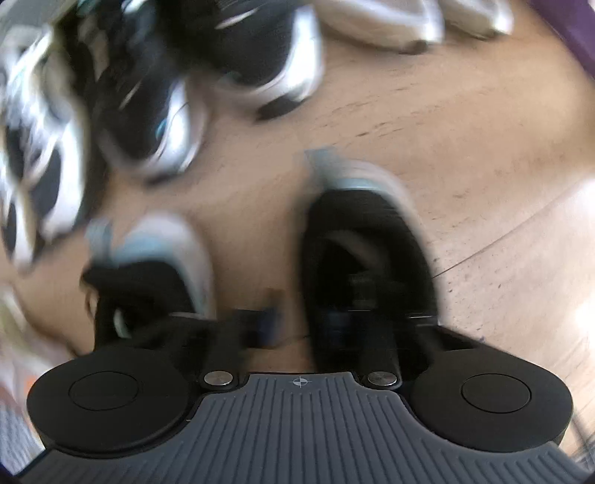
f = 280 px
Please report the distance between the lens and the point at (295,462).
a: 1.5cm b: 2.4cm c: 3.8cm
c: 3.8cm

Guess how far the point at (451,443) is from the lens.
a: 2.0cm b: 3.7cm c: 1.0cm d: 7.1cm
b: 3.7cm

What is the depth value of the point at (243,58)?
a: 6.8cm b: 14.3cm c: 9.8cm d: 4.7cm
b: 14.3cm

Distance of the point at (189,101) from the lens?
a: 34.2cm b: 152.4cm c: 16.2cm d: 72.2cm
c: 16.2cm

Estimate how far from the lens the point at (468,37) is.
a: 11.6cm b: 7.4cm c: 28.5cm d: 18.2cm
d: 18.2cm

